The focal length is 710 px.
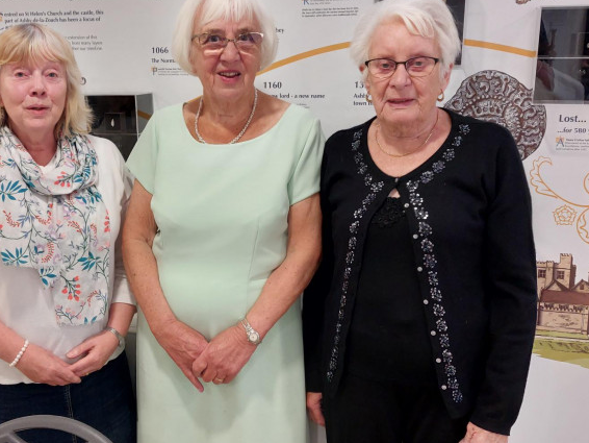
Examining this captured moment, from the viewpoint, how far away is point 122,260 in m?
1.87

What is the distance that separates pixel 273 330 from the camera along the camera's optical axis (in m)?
1.77

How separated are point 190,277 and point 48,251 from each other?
1.15ft

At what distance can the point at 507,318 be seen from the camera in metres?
1.61

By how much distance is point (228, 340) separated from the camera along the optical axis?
1.68 m

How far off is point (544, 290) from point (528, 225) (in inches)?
17.4

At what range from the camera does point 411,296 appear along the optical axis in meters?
1.60

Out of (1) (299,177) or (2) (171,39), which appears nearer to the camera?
(1) (299,177)

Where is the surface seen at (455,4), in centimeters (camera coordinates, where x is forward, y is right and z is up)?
(186, 40, 55)

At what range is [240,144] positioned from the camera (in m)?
1.70

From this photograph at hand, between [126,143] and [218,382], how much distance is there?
794mm

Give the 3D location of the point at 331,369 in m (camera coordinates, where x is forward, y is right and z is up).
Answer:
(1.71, 0.08, -0.35)

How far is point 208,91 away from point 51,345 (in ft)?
2.43

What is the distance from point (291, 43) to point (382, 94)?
48 centimetres

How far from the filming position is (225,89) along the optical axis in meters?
1.65

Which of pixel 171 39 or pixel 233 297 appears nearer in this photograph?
pixel 233 297

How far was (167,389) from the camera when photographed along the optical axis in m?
1.80

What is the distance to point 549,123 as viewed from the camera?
188 centimetres

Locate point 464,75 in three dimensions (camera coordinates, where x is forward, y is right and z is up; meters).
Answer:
(1.89, 0.43, 0.38)

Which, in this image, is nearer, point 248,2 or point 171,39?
point 248,2

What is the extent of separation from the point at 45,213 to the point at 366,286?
2.55 ft
